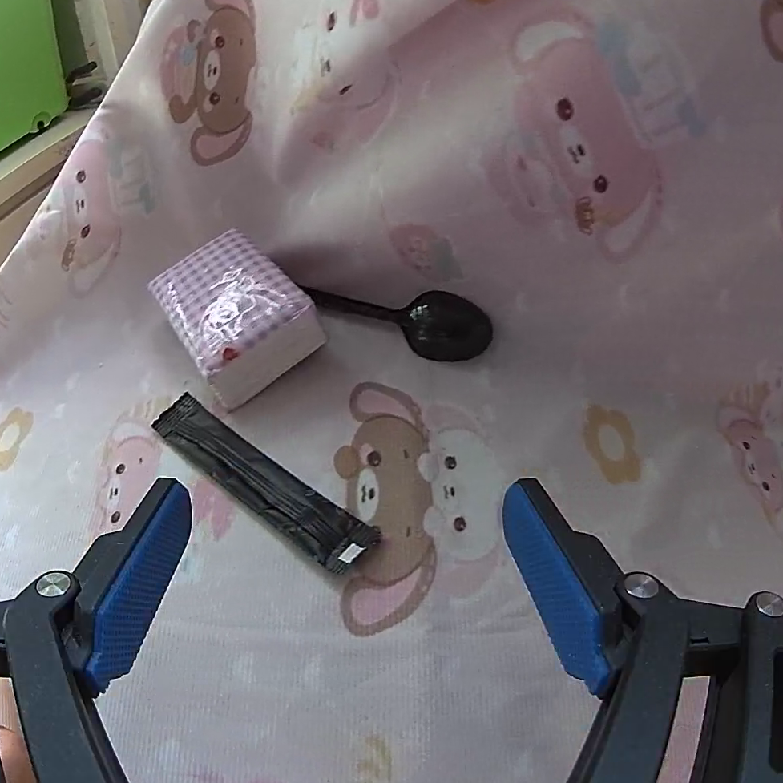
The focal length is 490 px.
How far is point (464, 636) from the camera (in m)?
0.13
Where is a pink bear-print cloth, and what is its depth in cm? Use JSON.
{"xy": [629, 150], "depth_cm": 12.9}
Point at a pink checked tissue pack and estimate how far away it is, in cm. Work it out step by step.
Location: (236, 318)
Edges: (186, 350), (288, 278)
Apparent size = √((288 - 186)² + (350 - 278)²) = 125 px
Real size ≈ 5.1 cm
Distance = focal length × real size / apparent size = 490 × 5.1 / 125 = 20.0 cm
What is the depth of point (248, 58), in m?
0.21
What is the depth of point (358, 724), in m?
0.12
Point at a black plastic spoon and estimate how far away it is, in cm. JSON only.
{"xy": [429, 325], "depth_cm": 20.8}
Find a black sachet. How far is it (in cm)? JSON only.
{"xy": [269, 483], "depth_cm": 16.9}
